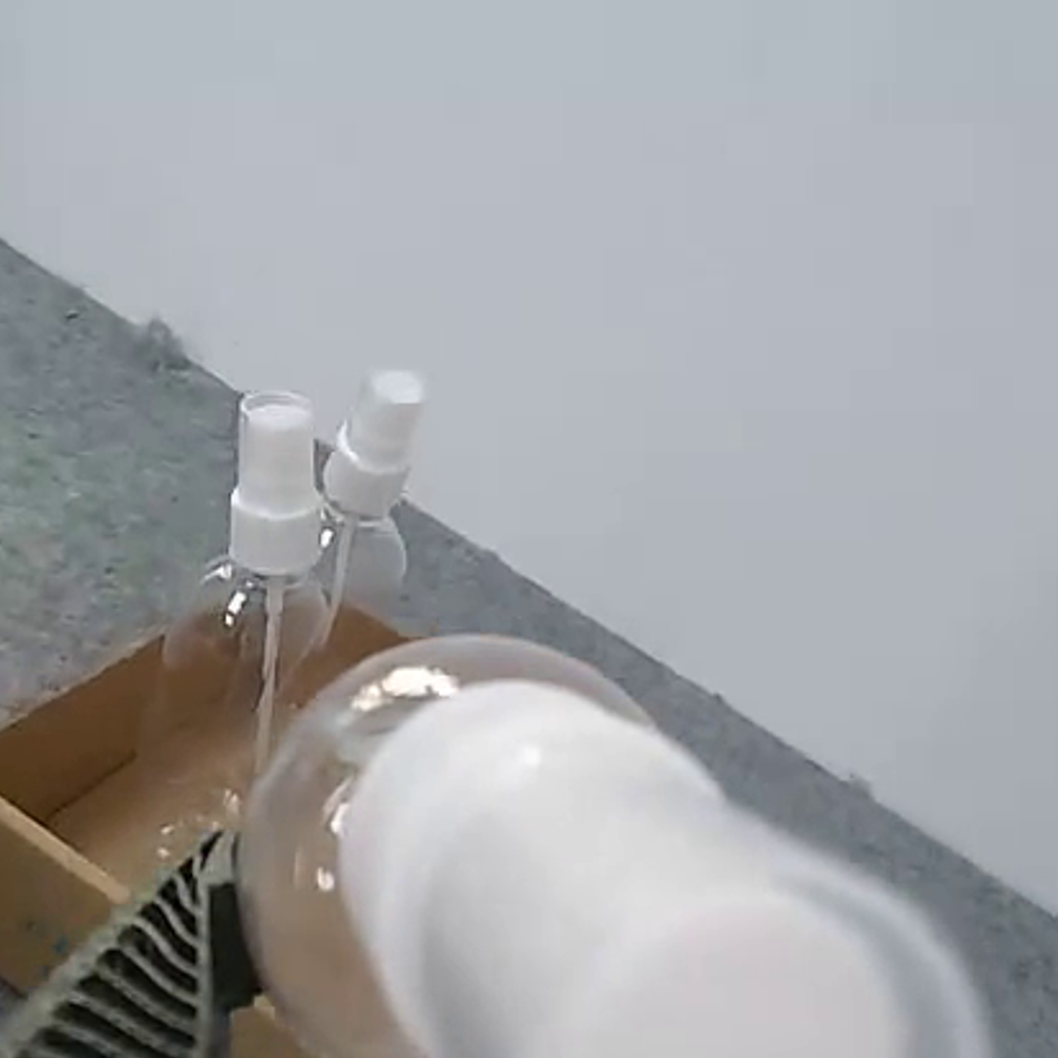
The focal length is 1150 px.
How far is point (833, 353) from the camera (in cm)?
45.7
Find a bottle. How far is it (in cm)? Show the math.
Location: (250, 622)
Edges: (180, 612), (307, 654)
Span in the image = √((307 − 180)² + (654 − 612)²) = 134 px
Actual span ≈ 3.6 cm
Depth = focal length × actual span ÷ span in the image = 1150 × 3.6 ÷ 134 = 30.9 cm
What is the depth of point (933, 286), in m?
0.43
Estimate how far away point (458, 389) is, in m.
0.54
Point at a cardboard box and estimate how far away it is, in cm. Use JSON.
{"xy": [8, 905], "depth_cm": 28.3}
